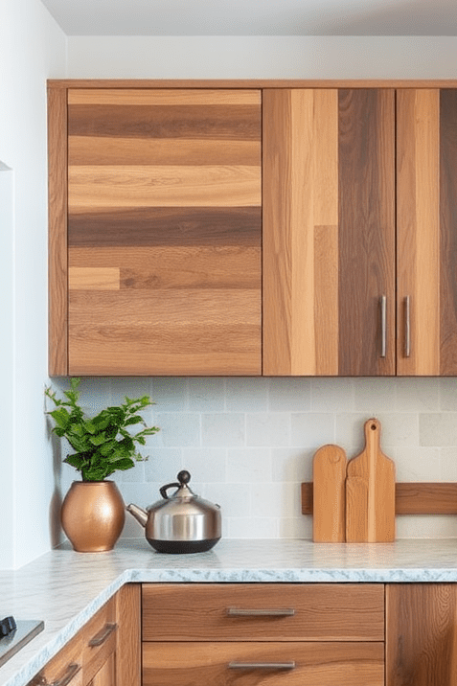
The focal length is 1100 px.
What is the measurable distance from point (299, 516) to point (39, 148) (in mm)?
1395

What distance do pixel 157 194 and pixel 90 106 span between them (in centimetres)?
33

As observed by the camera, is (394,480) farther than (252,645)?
Yes

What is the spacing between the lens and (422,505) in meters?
3.51

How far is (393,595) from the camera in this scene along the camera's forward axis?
2.87 metres

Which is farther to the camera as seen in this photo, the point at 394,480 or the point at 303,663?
the point at 394,480

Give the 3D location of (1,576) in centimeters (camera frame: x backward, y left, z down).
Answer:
(-287, 59, 60)

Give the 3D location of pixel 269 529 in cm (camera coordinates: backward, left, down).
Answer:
(-357, -13, 61)

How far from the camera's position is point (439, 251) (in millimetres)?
3252

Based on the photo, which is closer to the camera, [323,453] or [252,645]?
[252,645]

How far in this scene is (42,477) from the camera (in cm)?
327

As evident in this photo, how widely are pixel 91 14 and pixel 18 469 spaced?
55.4 inches

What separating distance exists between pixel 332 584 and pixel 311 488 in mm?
666

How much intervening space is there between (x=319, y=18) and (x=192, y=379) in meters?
1.19

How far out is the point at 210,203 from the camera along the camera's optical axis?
332 cm

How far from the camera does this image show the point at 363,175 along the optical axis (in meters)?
3.28

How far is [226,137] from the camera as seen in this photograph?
3.32 m

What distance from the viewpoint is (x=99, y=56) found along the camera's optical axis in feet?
12.0

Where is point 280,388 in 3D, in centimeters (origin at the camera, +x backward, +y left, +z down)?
(-359, -17, 15)

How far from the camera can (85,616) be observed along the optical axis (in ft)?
7.86

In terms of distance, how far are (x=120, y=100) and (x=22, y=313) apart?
0.74 meters
